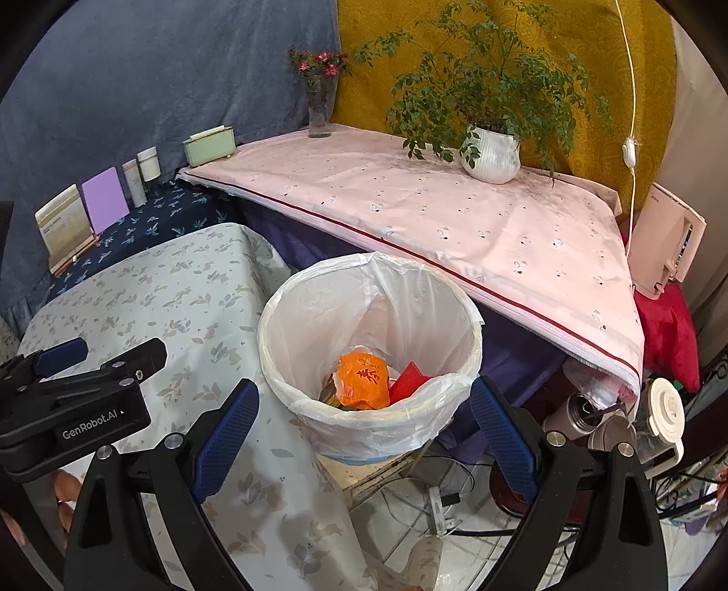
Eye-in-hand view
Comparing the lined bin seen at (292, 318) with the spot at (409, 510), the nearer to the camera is the lined bin seen at (292, 318).
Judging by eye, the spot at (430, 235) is 396mm from the camera.
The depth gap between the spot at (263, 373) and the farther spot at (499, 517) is 397mm.
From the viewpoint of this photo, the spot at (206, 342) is 292mm away.
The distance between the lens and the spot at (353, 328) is 461mm.
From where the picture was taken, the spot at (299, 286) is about 362mm away.
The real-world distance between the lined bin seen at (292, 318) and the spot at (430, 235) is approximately 226mm.
